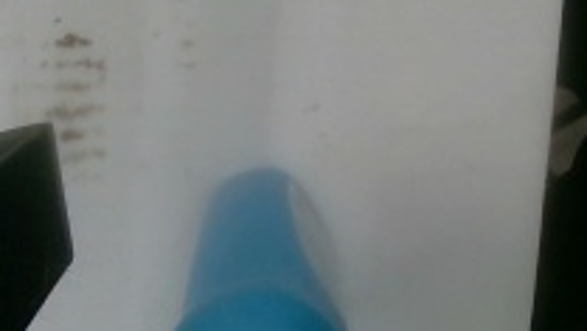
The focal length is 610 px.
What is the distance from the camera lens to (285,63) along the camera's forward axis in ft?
0.964

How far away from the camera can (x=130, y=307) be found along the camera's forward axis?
0.315 meters

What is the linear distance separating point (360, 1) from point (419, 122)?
0.066m

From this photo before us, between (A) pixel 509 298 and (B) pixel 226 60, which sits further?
(A) pixel 509 298

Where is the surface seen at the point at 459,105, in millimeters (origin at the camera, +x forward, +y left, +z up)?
(300, -82, 30)

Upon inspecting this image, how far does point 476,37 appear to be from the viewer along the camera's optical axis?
0.966 feet

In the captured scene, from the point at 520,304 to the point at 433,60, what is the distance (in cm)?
13.6

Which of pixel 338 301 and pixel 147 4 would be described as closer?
pixel 147 4

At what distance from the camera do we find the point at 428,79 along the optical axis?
297mm

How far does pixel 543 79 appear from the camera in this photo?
299mm

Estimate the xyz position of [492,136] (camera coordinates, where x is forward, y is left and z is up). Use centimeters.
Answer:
(30.4, -10.0, 1.5)

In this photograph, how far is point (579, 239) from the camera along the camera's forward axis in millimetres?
431

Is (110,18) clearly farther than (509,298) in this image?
No

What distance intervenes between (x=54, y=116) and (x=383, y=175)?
0.163 meters

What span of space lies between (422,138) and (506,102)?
0.150 ft

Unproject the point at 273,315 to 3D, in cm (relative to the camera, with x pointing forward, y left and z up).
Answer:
(15.4, 0.5, -3.7)

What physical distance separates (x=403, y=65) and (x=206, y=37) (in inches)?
3.80

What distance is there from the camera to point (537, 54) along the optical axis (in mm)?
297

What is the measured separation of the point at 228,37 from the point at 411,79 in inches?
3.60

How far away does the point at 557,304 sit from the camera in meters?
0.434

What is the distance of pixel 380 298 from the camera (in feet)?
1.043
